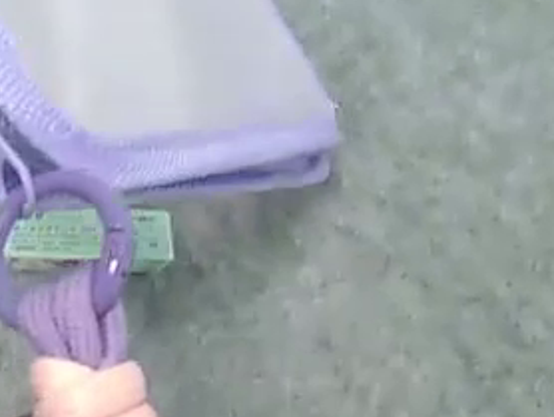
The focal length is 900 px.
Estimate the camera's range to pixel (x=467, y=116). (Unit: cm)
38.0 cm
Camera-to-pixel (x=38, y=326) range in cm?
12.9 cm
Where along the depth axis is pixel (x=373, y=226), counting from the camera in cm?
33.4 cm
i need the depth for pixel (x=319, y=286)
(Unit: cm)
31.2 cm
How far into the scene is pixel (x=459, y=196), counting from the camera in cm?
36.1 cm
